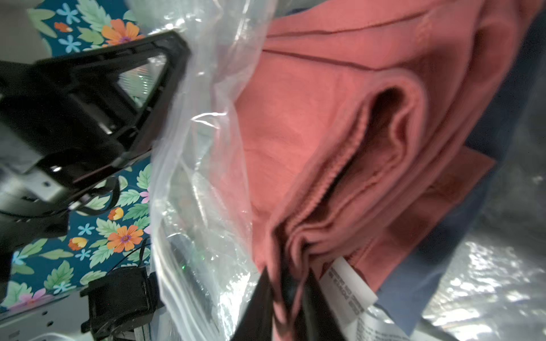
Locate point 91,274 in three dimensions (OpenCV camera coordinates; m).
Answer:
(-0.577, 0.307, 0.590)

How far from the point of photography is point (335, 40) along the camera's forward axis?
10.1 cm

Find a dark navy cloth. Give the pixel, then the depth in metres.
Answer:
(502, 118), 0.083 metres

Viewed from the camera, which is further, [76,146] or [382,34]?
[76,146]

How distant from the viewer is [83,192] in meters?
0.122

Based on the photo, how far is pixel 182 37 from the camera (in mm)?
119

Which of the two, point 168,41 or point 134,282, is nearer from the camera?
point 168,41

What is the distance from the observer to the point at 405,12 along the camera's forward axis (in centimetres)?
8.0

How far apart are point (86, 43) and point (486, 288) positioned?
699mm

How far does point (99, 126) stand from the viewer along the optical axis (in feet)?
0.381

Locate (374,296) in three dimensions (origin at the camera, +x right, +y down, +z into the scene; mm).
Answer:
(54, 68, 107)

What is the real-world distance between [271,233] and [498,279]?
0.121m

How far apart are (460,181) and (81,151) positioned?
0.216 m

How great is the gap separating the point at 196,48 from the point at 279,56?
0.171ft

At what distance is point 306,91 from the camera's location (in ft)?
0.359

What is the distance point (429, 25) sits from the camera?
0.075 metres

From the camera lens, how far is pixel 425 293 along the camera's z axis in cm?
11.1
